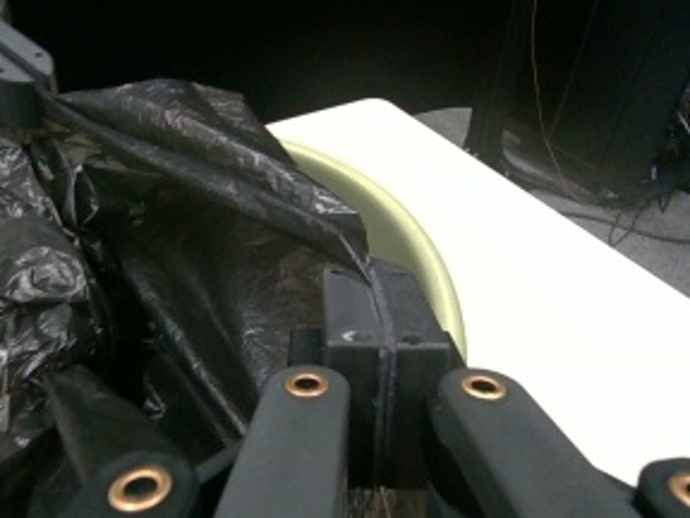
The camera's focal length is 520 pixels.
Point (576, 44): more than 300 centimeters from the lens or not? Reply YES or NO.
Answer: NO
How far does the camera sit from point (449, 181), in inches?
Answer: From the viewpoint of this photo, point (449, 181) is 22.0 inches away.
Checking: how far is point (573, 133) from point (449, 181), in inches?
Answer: Between point (573, 133) and point (449, 181), the distance is 47.7 inches.
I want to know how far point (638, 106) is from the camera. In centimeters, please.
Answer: From where the picture was taken, point (638, 106) is about 145.0 centimeters away.
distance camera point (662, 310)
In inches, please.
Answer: The range from the camera to point (662, 310) is 16.9 inches.
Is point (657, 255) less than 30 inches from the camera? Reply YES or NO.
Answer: NO
